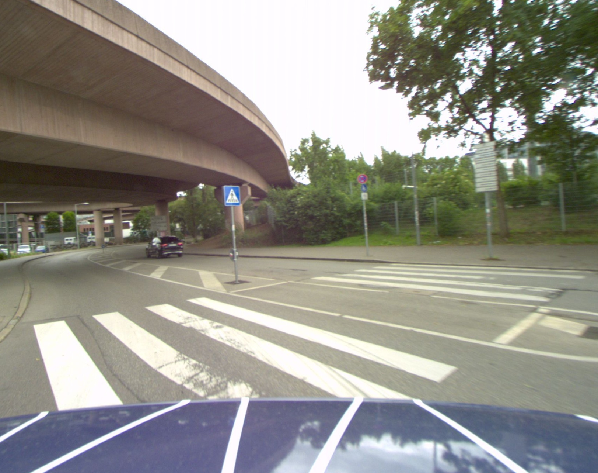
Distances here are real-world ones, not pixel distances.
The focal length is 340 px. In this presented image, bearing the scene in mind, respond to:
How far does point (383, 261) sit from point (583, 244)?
24.2 feet

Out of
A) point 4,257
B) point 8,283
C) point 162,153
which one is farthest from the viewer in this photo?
point 4,257

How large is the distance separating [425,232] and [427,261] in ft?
22.0

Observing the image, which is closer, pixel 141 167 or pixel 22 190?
pixel 141 167

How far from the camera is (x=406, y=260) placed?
49.8 feet

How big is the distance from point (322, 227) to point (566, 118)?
13.3 m

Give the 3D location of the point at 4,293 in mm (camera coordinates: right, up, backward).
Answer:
(-9148, -1779, -9111)

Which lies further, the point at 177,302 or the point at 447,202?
the point at 447,202

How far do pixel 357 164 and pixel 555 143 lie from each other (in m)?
56.9

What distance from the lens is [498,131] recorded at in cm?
1752

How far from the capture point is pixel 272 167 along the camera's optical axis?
40497 millimetres

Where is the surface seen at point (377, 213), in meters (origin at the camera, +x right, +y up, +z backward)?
(4.95, 1.55, -23.44)

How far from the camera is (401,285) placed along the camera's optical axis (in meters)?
10.1

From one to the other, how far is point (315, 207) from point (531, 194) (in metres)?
12.0

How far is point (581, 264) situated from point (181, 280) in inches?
502

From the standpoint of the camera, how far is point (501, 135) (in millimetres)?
17951

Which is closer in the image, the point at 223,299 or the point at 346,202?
the point at 223,299

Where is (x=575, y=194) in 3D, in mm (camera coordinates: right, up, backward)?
(12525, 1971, -17869)

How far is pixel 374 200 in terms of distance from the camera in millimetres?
24233

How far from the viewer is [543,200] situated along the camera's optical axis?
18695 millimetres

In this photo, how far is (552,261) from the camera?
41.2 feet

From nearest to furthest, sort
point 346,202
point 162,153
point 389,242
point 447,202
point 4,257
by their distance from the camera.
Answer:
point 162,153, point 447,202, point 389,242, point 346,202, point 4,257

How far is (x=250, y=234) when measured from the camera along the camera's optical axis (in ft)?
109
